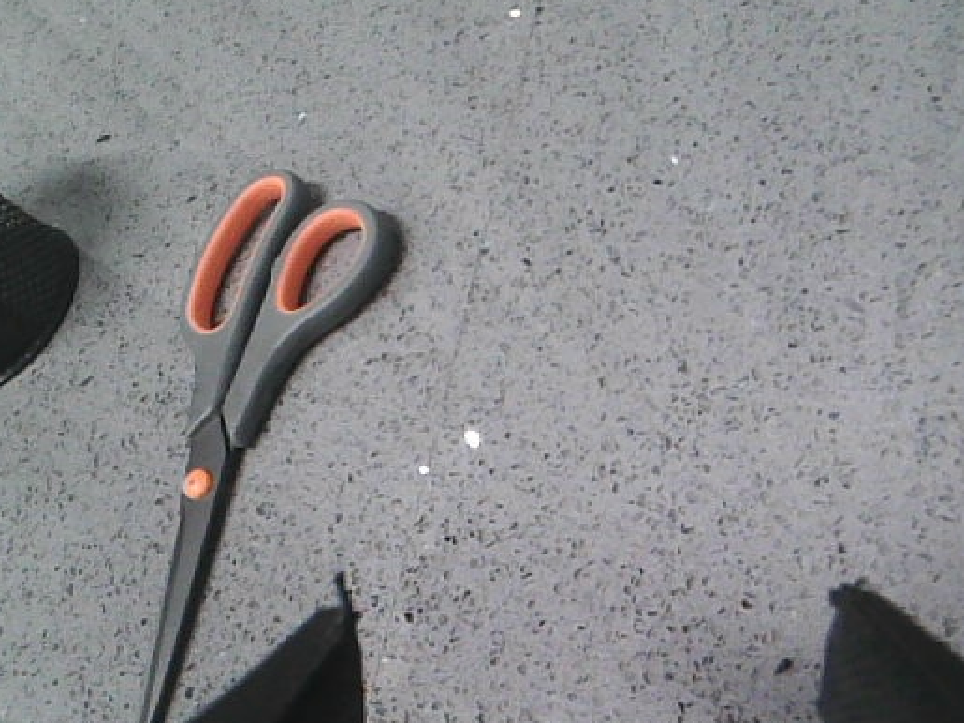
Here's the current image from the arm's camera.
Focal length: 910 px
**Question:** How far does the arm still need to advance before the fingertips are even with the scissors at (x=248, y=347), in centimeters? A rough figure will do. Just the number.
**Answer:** 20

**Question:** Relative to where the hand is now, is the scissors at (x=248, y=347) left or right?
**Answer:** left

